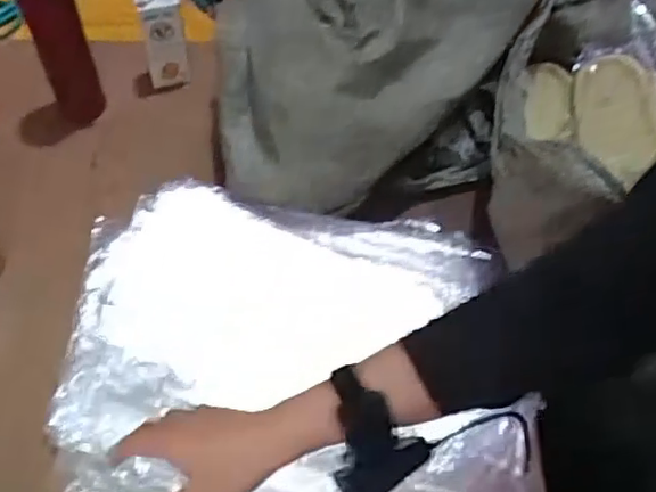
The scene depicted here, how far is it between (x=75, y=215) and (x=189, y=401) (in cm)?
32.9

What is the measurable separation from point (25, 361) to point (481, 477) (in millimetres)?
486

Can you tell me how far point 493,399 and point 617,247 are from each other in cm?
13.0

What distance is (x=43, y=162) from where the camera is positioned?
83.9 centimetres

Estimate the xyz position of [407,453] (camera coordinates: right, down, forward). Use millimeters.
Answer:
(54, 145, 501)

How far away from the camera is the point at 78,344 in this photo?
0.696 m

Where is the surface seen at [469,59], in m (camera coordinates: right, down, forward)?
(0.157, -0.208, 0.800)

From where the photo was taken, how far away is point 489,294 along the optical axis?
486 millimetres

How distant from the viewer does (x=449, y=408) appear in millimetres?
494

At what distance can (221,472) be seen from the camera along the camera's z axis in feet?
1.541

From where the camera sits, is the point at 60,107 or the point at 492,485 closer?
the point at 492,485

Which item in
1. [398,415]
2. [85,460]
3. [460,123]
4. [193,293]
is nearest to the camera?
[398,415]

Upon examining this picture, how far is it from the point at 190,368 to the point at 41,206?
316 millimetres

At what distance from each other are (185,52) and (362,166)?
0.955 ft

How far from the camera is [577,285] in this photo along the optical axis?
472 millimetres

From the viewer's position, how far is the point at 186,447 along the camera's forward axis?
47.8 cm

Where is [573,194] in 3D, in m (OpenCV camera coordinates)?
(0.205, -0.044, 0.613)

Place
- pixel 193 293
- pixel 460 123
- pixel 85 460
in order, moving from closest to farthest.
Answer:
pixel 85 460
pixel 193 293
pixel 460 123

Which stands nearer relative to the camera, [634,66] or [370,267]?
[370,267]

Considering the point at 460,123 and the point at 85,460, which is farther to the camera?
the point at 460,123

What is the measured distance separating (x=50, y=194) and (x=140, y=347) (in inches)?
11.20

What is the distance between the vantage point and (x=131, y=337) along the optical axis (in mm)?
671

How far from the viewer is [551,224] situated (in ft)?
2.080
